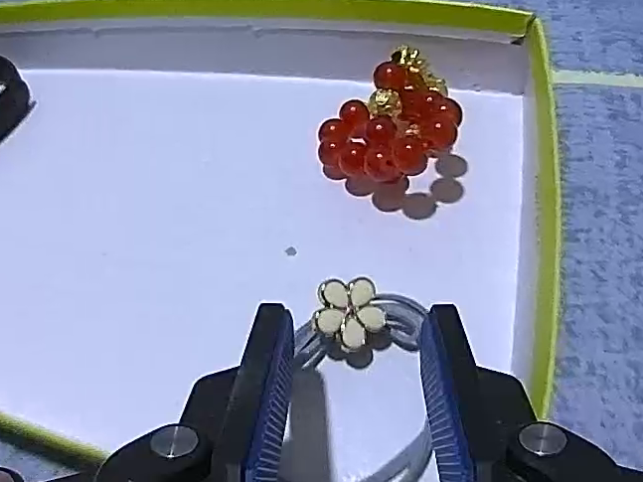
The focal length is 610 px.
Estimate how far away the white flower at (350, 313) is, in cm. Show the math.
Real size ≈ 1.6 cm
Endpoints: (314, 317), (383, 311)
Size in pixels = √((383 - 314)² + (317 - 311)²) = 69 px
Depth = focal length × real size / size in pixels = 610 × 1.6 / 69 = 14.1 cm
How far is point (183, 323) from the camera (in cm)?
15.4
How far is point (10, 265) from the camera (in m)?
0.171
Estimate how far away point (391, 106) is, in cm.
17.1
